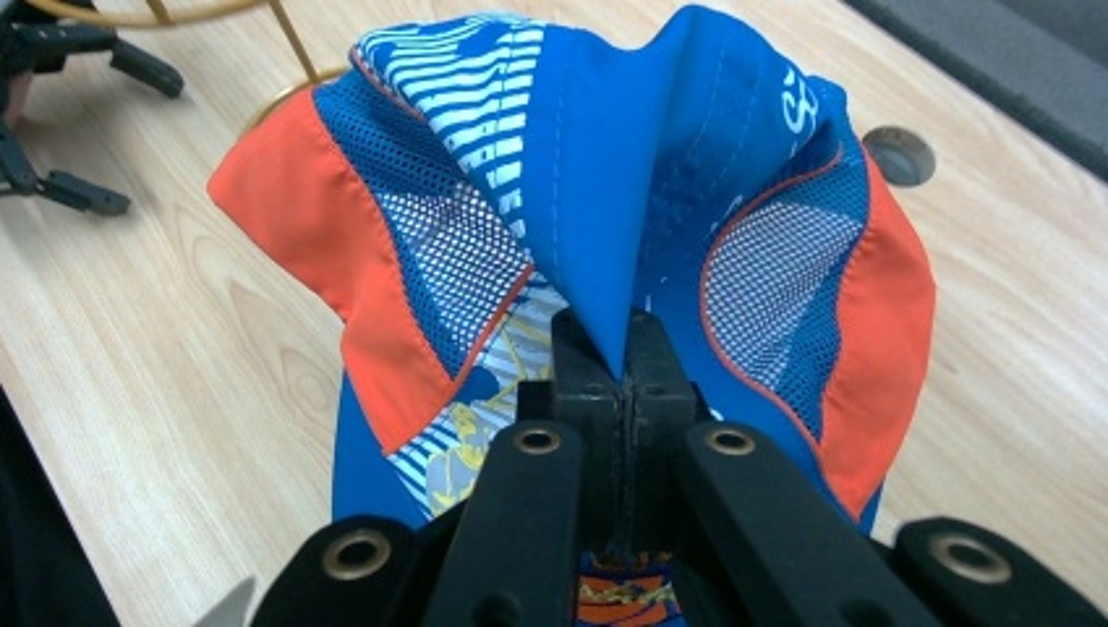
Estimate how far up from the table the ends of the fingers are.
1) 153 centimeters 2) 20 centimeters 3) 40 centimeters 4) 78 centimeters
2
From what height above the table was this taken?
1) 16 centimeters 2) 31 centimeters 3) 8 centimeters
2
